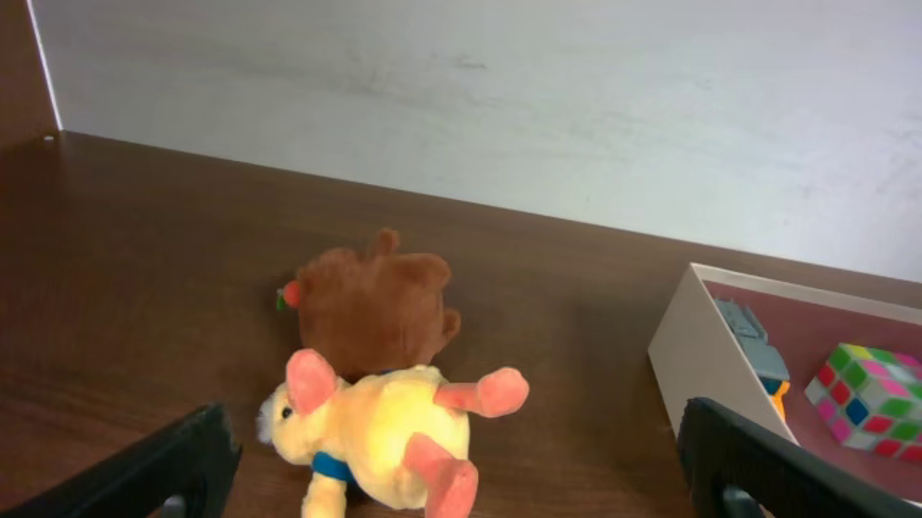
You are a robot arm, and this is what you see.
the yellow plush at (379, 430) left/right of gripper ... left
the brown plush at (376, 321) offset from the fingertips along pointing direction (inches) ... 6.8
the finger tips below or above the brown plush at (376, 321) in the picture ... below
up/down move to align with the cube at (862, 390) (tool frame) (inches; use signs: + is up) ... -6.4
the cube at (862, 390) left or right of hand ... right
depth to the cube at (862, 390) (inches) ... 13.3
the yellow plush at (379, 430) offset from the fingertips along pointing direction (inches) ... 3.6
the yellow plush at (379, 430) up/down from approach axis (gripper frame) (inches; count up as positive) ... -3.8
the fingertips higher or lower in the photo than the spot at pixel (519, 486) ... higher
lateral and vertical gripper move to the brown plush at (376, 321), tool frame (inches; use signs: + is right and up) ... (-2.1, -3.5)
